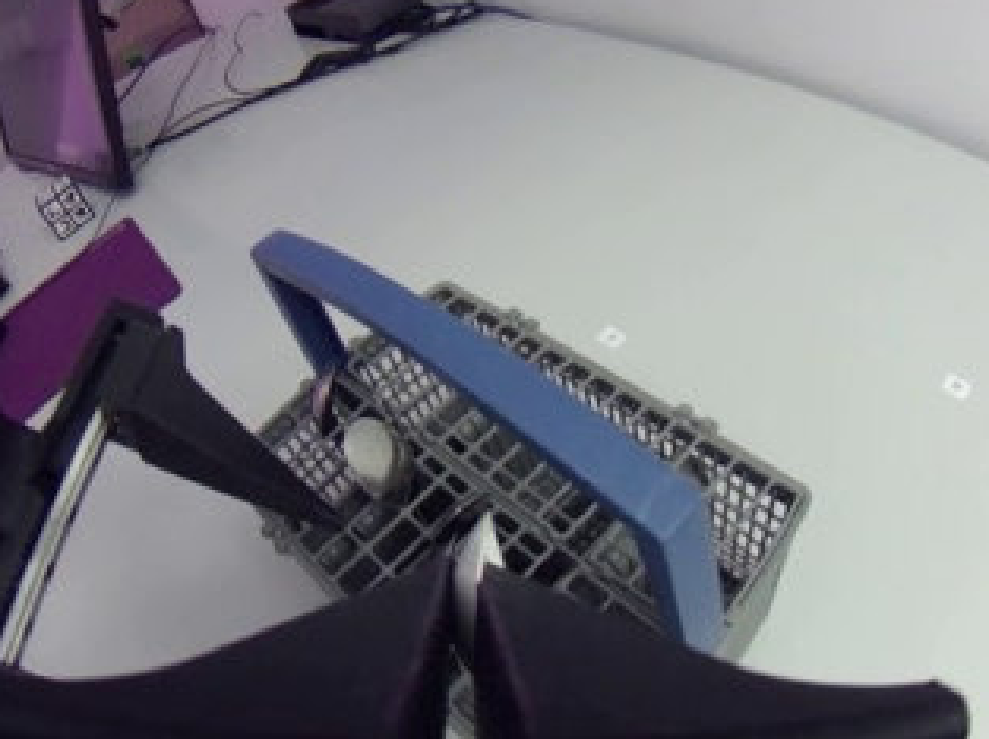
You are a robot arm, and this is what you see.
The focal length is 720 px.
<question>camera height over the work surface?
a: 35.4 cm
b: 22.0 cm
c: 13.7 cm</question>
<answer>a</answer>
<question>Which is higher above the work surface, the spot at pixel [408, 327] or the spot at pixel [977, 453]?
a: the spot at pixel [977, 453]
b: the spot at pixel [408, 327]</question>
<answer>b</answer>
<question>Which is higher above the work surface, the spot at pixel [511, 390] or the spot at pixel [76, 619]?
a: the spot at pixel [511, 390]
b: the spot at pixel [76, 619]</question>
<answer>a</answer>
